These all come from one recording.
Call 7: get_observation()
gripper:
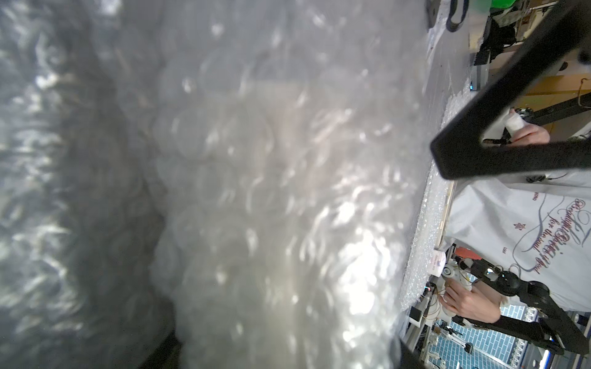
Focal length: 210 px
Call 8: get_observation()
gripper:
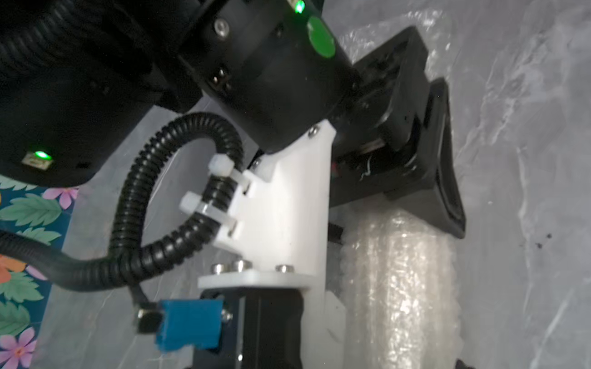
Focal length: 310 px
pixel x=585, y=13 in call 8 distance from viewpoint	18.1 centimeters
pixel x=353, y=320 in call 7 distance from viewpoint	5.9 centimeters
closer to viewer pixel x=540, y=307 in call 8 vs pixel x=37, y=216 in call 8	pixel x=540, y=307 in call 8
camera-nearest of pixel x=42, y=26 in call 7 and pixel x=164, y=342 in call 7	pixel x=42, y=26 in call 7
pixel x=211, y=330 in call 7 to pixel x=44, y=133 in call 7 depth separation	2.1 centimeters
